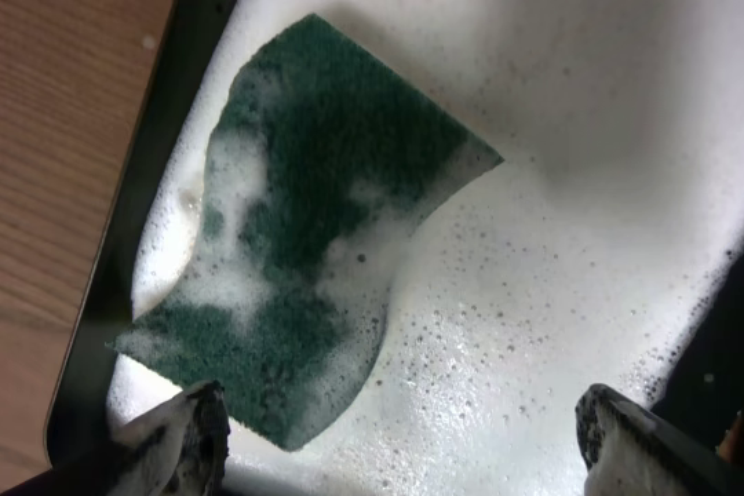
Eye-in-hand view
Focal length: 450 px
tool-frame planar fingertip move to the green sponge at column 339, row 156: Left 18 millimeters, then up 38 millimeters
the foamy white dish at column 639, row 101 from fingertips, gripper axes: Right 81 millimeters, then up 51 millimeters, then forward 86 millimeters
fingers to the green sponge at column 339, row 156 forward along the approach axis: 61 millimeters
